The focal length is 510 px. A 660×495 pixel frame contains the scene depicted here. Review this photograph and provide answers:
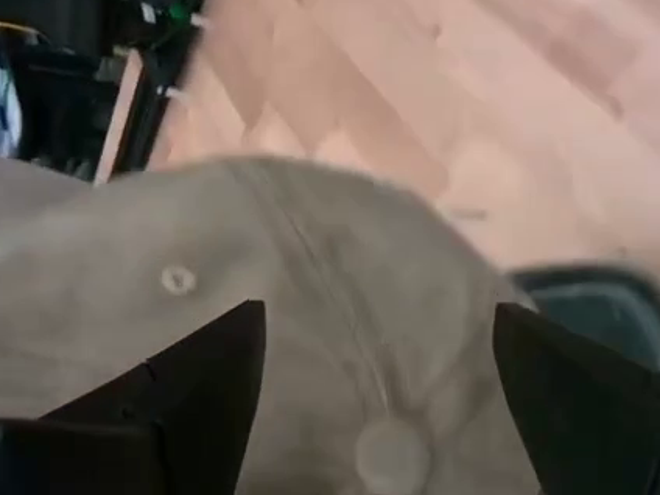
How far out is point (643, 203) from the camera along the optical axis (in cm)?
27.2

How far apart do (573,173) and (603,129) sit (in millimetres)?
29

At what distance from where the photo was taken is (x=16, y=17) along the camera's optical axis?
1.761 feet

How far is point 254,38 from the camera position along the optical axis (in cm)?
55.5

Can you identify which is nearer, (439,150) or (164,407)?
(164,407)

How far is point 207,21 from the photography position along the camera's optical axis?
2.093ft

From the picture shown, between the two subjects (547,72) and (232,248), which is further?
(547,72)

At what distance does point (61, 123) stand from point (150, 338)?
3184 mm

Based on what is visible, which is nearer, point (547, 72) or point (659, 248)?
point (659, 248)

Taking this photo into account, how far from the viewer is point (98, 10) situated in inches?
23.00

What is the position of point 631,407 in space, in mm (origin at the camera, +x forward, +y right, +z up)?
(66, 39, -21)

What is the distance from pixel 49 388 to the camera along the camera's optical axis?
0.461 feet

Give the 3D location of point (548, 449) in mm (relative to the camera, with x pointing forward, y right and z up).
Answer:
(86, 37, -34)

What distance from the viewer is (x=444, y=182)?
0.37 metres

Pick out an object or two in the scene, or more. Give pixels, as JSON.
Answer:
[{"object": "crown", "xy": [340, 347]}]

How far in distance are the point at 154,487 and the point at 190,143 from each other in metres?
0.66

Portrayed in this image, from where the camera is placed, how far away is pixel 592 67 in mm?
290
